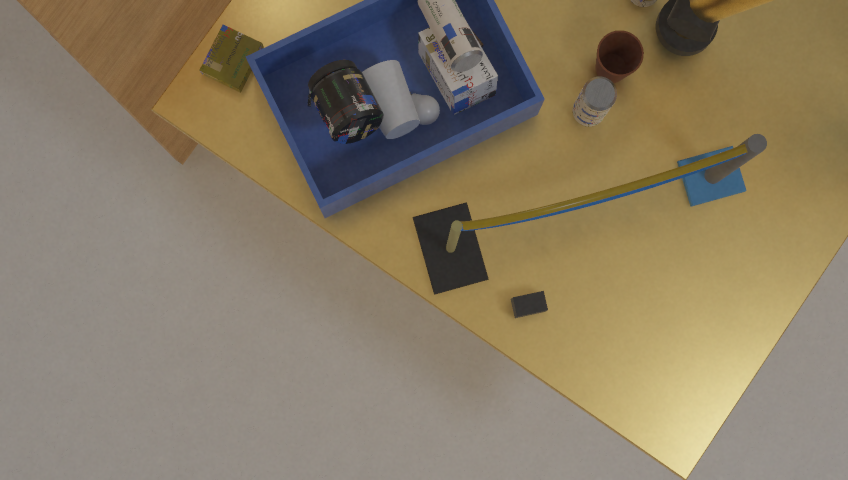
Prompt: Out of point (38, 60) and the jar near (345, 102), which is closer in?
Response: The jar near (345, 102).

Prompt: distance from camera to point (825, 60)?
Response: Approximately 2.25 m.

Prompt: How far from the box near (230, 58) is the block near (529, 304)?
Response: Approximately 0.61 m.

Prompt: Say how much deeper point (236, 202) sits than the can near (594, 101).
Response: Approximately 0.92 m.

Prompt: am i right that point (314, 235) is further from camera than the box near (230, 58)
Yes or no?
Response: Yes.

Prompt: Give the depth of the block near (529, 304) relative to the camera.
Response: Approximately 2.16 m.

